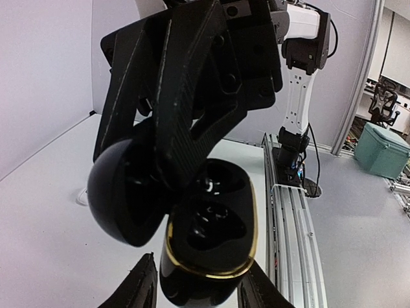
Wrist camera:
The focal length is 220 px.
The offset in depth of point (322, 251) relative to point (236, 179) is 327 mm.
Of the two, the open case seen at (211, 258) and point (81, 292), the farther is point (81, 292).
From the viewpoint of this photo, point (355, 285) is 325 mm away.
Between point (218, 155) and point (187, 96), the one that lies farther from the camera is point (218, 155).
From the lens, point (283, 109) is about 775 mm away.
The distance from the open case seen at (211, 258) to point (81, 292) is 367 mm.
